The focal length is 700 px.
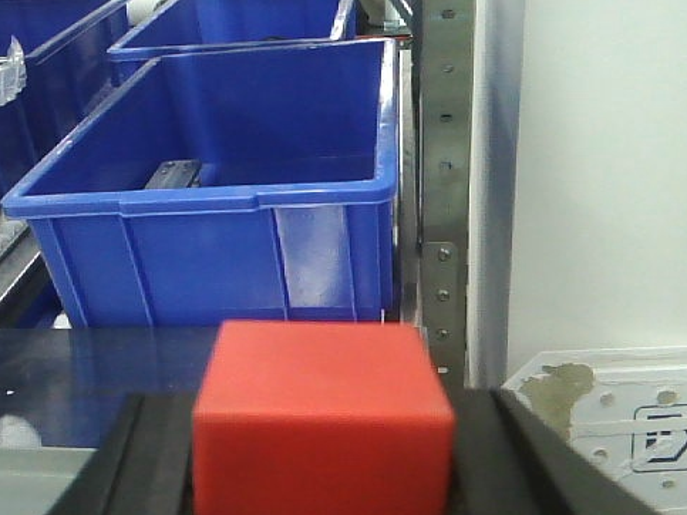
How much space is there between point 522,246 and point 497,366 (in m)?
0.181

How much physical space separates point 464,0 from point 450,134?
12.2 centimetres

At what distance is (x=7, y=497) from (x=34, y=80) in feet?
2.479

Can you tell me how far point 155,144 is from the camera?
37.06 inches

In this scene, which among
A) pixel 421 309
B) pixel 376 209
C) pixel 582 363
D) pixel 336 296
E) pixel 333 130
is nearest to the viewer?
pixel 376 209

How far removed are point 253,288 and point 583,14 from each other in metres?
0.424

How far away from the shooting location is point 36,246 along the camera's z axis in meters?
0.826

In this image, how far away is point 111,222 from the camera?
2.009 feet

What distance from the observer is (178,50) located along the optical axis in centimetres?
98.5

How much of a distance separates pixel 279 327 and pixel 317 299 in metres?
0.543

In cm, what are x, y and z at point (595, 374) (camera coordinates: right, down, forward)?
(29.6, 13.8, 85.0)

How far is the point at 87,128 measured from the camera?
74.8cm

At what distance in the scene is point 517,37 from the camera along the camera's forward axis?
2.456ft

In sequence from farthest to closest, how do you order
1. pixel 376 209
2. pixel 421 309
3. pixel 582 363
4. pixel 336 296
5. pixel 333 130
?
pixel 333 130 → pixel 582 363 → pixel 421 309 → pixel 336 296 → pixel 376 209

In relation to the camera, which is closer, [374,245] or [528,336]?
[374,245]

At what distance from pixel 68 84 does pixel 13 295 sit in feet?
1.756

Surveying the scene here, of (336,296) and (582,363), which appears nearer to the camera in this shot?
(336,296)

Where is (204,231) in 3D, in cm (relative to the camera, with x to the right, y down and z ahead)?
(-12.2, -2.3, 61.1)

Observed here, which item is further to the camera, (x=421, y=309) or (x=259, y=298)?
(x=421, y=309)

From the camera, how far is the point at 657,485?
2.952 ft

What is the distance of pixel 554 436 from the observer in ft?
0.308

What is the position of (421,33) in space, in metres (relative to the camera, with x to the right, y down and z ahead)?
(0.073, -0.210, 0.662)

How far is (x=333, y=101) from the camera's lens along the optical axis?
982mm
